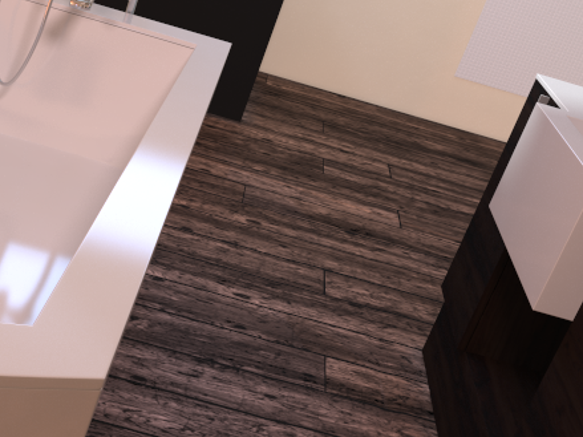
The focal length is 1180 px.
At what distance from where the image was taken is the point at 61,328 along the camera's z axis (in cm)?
144

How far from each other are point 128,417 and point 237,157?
215cm

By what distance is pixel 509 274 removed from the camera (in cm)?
286

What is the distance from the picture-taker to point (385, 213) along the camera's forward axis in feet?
14.8

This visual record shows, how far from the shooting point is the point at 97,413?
2.57 metres

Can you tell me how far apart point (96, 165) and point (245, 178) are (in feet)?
4.25

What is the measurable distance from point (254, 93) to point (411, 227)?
1531 mm

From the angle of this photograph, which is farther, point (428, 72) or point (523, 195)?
point (428, 72)

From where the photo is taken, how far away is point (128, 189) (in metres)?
1.96

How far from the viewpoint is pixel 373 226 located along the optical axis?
170 inches

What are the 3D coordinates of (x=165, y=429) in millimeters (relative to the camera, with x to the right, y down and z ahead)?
(-279, 466, 2589)

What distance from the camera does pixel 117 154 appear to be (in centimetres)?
319

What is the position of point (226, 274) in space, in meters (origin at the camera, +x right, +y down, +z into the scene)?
(-0.19, 0.17, 3.49)

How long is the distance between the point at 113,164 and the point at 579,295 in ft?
4.74

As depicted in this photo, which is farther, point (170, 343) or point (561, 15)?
point (561, 15)

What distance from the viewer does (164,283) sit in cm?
330

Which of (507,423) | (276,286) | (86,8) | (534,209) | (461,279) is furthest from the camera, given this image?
(276,286)

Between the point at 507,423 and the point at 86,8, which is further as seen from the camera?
the point at 86,8

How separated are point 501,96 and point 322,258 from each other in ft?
8.70

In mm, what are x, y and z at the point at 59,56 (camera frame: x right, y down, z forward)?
(-628, -438, 3163)

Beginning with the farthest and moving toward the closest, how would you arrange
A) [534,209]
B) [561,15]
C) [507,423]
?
[561,15]
[507,423]
[534,209]

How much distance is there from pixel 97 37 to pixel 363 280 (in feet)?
3.90

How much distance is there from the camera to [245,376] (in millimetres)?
2930
